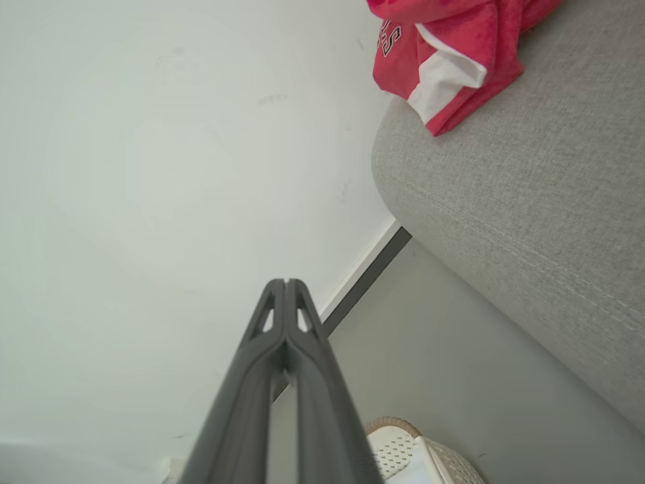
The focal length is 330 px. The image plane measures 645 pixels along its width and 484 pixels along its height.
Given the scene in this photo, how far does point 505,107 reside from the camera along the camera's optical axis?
0.241 meters

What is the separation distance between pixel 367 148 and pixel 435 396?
1.571 ft

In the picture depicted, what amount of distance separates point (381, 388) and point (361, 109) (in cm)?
54.9

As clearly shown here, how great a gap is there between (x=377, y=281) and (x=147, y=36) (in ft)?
2.189

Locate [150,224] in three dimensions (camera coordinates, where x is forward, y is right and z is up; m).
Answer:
(0.622, -0.344, 0.037)

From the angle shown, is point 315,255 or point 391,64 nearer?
point 391,64

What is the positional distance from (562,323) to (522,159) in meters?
0.103

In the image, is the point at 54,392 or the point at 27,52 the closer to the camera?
the point at 27,52

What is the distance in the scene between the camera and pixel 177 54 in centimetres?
52.6

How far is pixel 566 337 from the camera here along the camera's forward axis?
203mm

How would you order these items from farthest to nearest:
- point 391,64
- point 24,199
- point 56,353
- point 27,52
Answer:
point 56,353, point 24,199, point 27,52, point 391,64

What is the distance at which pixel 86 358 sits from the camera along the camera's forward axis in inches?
27.68

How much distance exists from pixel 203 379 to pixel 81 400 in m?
0.317

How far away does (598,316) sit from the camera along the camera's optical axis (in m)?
0.174

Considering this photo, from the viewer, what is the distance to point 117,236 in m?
0.614

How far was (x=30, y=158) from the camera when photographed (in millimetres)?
521

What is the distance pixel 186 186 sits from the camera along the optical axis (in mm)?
614

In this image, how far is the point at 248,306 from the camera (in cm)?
75.9

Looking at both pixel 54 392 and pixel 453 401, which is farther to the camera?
pixel 54 392

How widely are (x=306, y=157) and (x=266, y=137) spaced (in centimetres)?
8.6

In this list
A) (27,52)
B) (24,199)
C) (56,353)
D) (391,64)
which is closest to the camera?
(391,64)

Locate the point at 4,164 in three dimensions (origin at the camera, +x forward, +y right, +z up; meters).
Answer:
(0.512, -0.554, 0.139)

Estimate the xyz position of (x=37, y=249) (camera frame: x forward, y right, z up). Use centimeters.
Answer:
(58.0, -56.1, -1.1)
